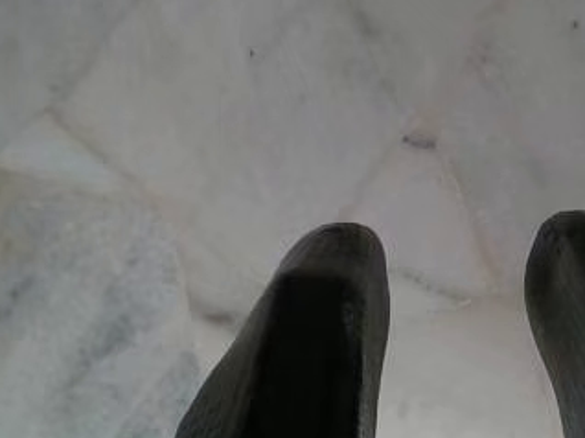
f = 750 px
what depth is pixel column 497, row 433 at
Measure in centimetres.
I'd estimate 68.4 centimetres.

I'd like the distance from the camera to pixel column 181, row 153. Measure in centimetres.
Depth: 82.3 centimetres.

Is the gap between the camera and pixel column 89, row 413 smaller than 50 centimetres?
no

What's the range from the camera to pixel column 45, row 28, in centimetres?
About 89.6 centimetres.

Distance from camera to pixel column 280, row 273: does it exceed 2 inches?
yes

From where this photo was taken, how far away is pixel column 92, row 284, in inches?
Maybe 33.2 inches.

